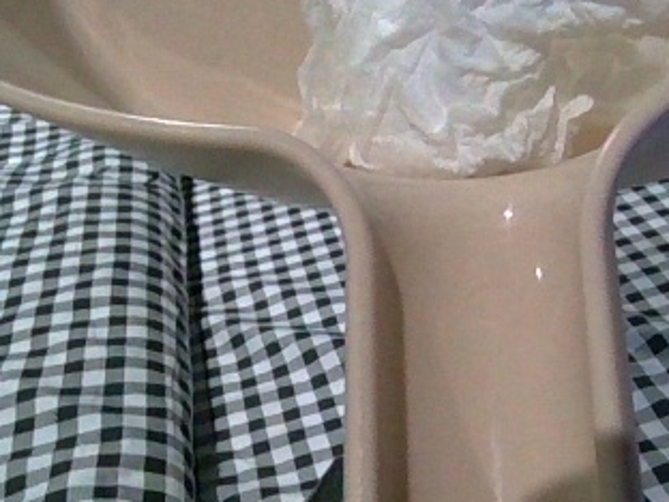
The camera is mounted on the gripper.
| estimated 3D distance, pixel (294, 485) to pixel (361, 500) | 39.8 cm |
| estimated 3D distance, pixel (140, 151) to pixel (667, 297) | 49.3 cm |
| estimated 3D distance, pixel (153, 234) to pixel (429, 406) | 54.2 cm |
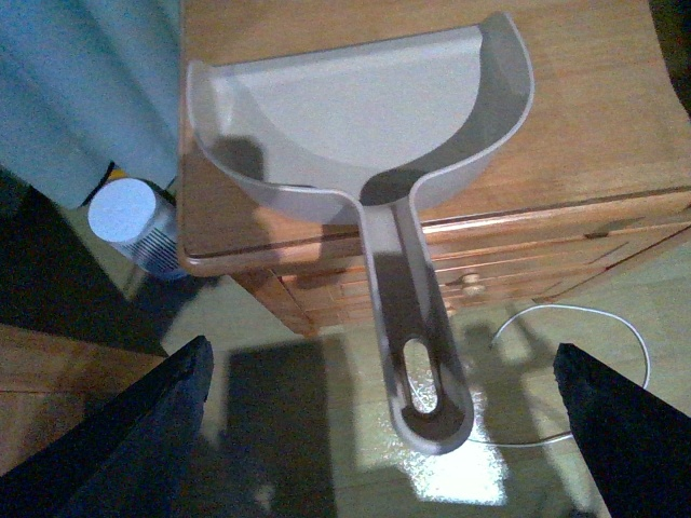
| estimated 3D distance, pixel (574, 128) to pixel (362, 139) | 15.2 cm |
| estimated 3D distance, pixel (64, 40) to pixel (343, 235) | 47.3 cm |
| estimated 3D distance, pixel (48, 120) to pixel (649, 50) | 77.9 cm |
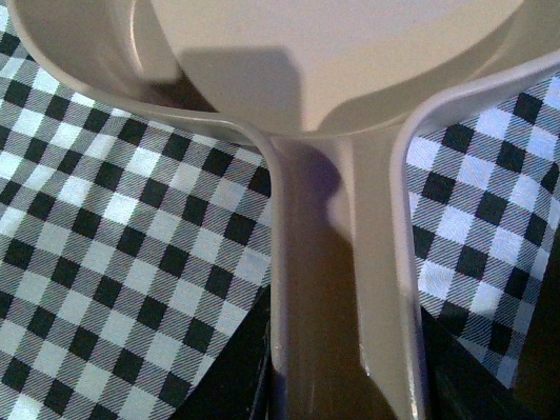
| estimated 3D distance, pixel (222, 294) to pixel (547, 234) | 12.4 cm |
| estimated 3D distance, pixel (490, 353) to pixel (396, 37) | 12.2 cm |
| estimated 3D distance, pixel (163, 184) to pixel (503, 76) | 13.1 cm |
